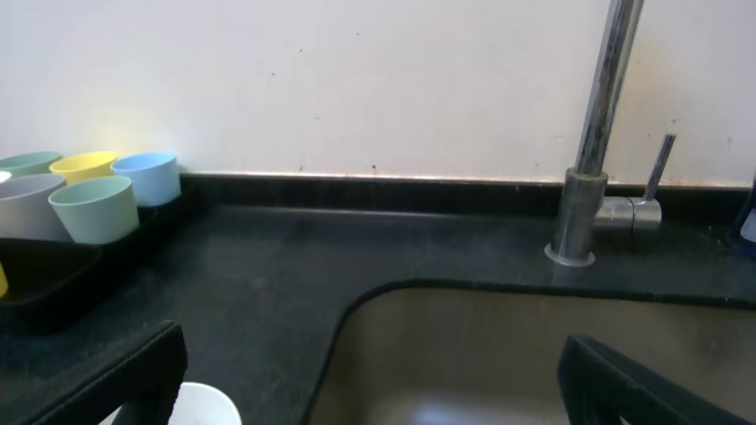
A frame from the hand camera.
### if the hand moves 20cm straight ahead, does it still fall short of the faucet at pixel (588, 211)
Return a boolean.
true

### what's the side-to-side gap from the fingers to the faucet at pixel (588, 211)
(in cm) Roughly is fine.
right by 21cm

